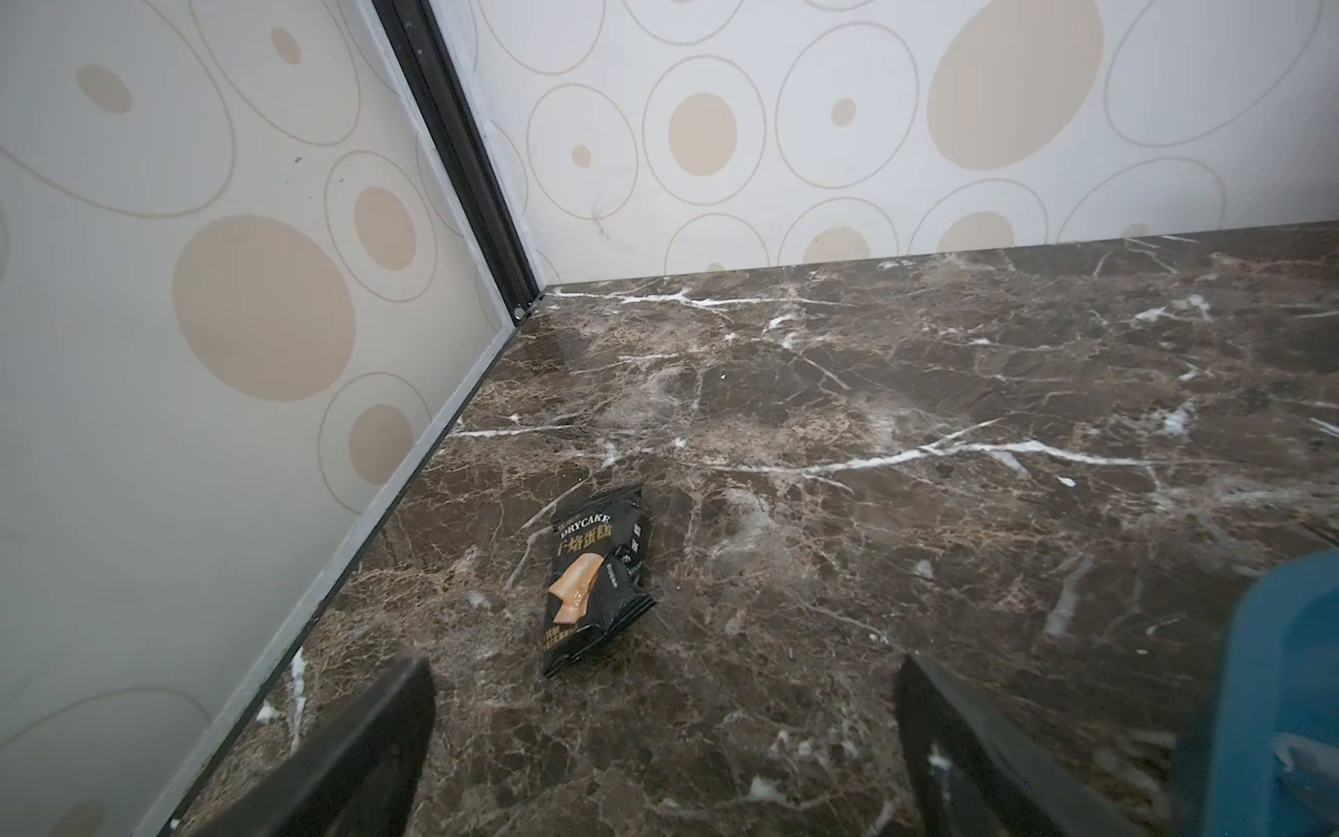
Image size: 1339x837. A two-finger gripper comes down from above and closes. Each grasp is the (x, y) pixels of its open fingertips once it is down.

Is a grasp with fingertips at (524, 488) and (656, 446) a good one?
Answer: No

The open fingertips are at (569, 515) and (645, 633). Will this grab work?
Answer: No

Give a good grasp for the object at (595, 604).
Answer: [[536, 583], [669, 551]]

